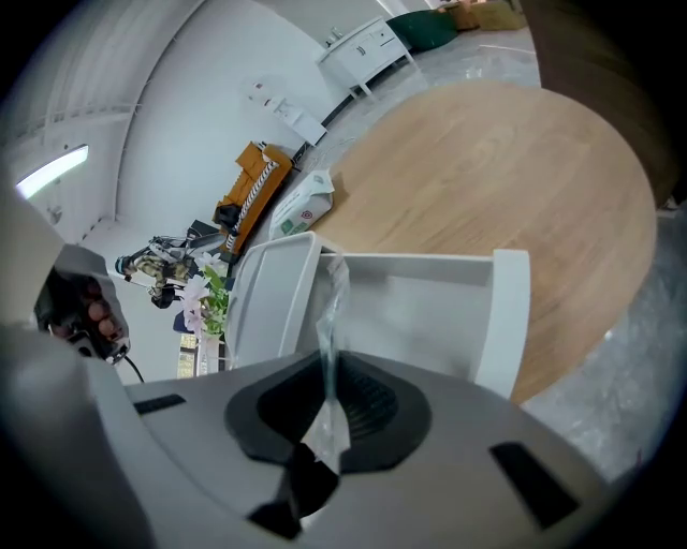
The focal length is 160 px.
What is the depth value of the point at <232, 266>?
approximately 3.182 meters
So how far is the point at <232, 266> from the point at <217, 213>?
approximately 1.418 meters
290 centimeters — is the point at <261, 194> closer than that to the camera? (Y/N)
Y
